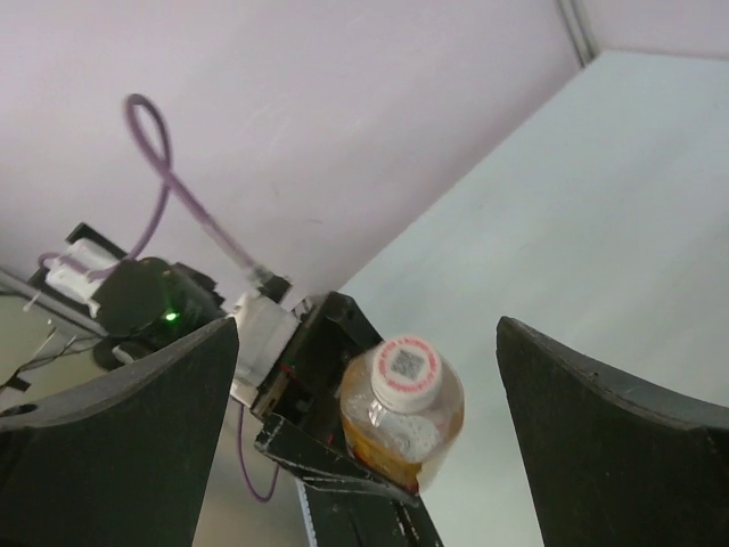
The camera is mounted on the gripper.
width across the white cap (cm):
3.2
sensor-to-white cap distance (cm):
20.4
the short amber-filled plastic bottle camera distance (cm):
20.6
